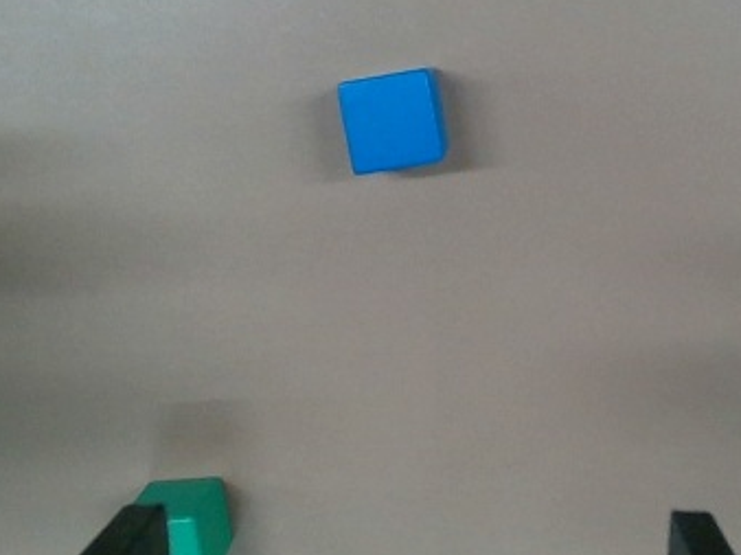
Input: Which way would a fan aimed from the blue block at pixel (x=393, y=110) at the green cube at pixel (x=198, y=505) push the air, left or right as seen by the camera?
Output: Left.
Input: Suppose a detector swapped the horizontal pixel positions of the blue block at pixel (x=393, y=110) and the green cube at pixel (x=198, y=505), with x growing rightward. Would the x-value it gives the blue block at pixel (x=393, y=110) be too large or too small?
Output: Too small.
